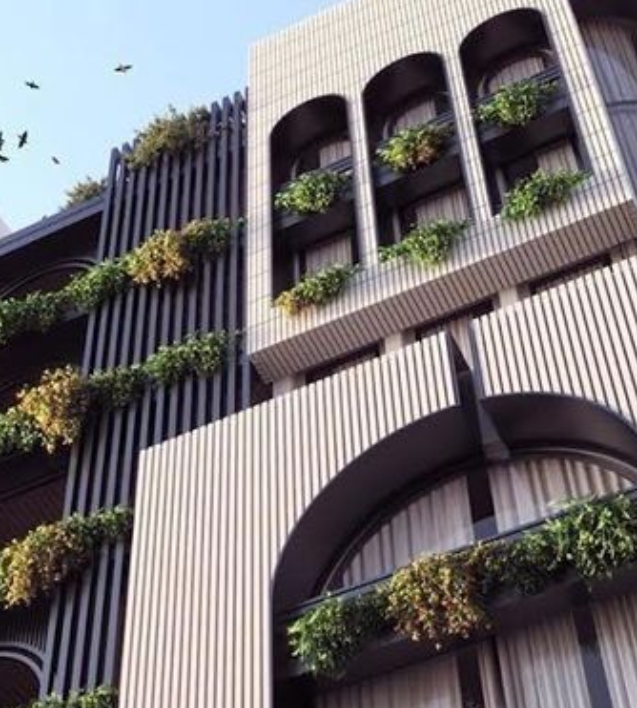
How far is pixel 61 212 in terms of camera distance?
116 feet

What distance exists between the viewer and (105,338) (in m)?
30.6

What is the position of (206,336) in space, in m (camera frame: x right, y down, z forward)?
(-2.15, -0.32, 28.68)

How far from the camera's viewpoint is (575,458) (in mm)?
23153

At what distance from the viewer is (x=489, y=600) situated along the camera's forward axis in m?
20.9

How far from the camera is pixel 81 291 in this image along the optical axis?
3158cm

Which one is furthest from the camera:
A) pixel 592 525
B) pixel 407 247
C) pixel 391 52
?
pixel 391 52

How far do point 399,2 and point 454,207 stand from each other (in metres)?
6.63

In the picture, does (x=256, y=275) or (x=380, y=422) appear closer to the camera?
(x=380, y=422)

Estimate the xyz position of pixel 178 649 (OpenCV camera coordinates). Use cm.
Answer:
(-213, 449, 2226)

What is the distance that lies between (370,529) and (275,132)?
11.8 meters

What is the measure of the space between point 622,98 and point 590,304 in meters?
7.38

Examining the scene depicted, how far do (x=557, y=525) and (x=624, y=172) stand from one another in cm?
816

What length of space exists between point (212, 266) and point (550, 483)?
10.4 meters

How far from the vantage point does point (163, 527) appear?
2443cm

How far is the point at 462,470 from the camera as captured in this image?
78.7ft

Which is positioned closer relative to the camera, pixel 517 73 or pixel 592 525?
pixel 592 525

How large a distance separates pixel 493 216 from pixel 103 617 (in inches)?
397

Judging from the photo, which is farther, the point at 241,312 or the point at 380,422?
the point at 241,312

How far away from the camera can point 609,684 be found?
1993 centimetres

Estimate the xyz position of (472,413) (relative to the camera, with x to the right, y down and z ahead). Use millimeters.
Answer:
(2414, 938, 23557)

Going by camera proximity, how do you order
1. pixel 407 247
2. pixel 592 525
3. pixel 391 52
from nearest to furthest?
1. pixel 592 525
2. pixel 407 247
3. pixel 391 52

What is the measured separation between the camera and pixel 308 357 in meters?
27.7
